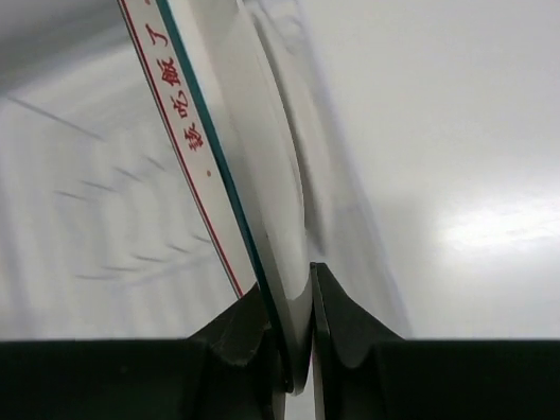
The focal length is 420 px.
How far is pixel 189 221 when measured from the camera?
43.4 centimetres

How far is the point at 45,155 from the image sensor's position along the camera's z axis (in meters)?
0.496

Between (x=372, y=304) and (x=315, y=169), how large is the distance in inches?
5.37

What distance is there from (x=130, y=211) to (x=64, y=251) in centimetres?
9.6

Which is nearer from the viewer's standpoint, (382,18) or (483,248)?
(483,248)

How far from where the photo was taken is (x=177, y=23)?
9.2 centimetres

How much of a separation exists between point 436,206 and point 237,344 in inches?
12.64

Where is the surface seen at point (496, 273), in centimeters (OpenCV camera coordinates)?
(18.4, 5.4, 34.3)

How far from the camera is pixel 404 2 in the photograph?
0.383 metres

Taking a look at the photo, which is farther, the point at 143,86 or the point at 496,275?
the point at 143,86

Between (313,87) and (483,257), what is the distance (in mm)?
220

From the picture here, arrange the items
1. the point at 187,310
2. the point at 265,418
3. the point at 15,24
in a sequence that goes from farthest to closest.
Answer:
the point at 15,24 → the point at 187,310 → the point at 265,418

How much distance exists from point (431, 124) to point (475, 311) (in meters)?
0.168

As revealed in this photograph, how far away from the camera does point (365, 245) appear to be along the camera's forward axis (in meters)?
0.378

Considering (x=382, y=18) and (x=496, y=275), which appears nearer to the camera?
(x=496, y=275)

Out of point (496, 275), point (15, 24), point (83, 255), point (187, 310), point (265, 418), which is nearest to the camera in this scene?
point (265, 418)

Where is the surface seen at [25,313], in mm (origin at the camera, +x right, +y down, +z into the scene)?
(-288, 117, 486)

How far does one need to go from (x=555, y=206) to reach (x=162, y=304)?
37.9 centimetres

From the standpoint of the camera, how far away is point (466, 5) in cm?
36.6

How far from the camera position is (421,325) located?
35.9 centimetres

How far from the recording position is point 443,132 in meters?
0.364

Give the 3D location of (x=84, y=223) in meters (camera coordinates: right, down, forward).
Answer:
(-0.217, 0.015, 0.474)

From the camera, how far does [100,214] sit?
468 millimetres
